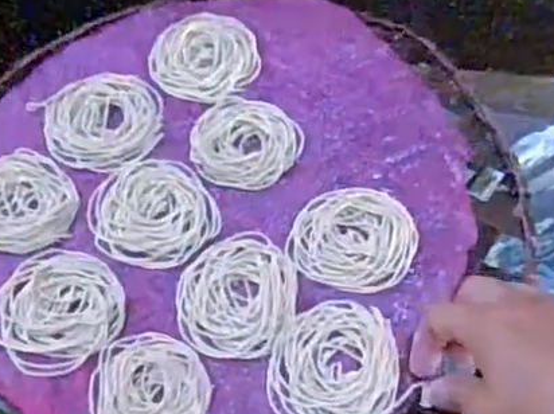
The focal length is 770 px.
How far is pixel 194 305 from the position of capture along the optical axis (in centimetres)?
45.2

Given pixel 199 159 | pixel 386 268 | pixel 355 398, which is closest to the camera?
pixel 355 398

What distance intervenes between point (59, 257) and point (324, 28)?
0.248m

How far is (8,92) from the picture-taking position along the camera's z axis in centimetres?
53.9

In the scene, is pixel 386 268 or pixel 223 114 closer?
pixel 386 268

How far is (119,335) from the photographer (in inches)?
17.41

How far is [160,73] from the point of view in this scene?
0.544 metres

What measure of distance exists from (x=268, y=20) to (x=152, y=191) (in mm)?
162

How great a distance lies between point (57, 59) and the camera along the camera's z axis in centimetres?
55.7

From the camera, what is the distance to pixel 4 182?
496 millimetres

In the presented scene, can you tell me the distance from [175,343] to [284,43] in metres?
0.234

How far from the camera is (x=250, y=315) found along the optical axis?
446 mm

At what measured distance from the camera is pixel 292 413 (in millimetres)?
417

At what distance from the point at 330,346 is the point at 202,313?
0.253 feet

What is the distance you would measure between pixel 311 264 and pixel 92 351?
0.459 feet

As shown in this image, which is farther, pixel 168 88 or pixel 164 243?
pixel 168 88

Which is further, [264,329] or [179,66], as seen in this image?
[179,66]

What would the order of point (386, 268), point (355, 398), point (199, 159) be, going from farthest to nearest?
1. point (199, 159)
2. point (386, 268)
3. point (355, 398)

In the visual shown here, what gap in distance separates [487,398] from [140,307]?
20.5 centimetres

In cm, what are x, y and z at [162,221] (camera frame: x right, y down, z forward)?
(-7.3, 0.9, 48.4)

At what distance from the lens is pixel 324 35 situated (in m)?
0.556

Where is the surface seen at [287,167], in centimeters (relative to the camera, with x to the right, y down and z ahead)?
(0.6, -2.5, 49.9)

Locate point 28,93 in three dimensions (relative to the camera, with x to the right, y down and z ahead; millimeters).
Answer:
(-175, -80, 539)
